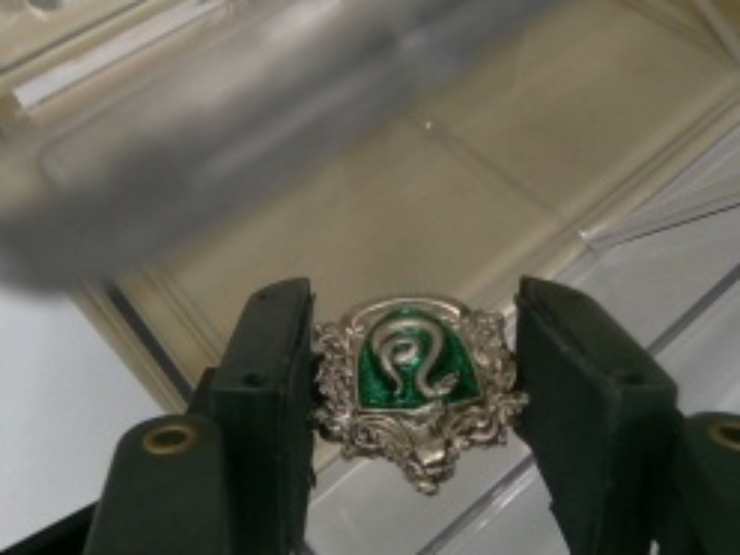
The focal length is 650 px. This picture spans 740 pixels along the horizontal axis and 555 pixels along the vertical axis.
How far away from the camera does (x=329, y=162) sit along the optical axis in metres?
0.238

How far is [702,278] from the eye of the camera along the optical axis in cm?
21.2

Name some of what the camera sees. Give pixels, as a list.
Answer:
- pulled-out clear drawer [669,192]

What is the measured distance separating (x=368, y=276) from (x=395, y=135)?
6.2cm

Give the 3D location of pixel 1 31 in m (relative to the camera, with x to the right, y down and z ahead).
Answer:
(-0.049, -0.032, 0.084)

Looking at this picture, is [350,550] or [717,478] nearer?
[717,478]

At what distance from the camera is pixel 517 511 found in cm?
17.5

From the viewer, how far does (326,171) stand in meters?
0.235

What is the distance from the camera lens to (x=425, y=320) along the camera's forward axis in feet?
0.306

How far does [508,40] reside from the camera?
0.889ft

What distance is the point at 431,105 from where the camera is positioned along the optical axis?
9.91 inches

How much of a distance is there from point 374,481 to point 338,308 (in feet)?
0.181

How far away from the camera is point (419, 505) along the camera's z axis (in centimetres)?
17.7

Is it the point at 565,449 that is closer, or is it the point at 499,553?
the point at 565,449

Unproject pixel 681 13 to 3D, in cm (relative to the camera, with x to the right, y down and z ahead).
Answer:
(13.1, -11.1, 27.7)

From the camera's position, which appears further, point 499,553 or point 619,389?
point 499,553

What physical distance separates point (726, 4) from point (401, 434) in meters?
0.270
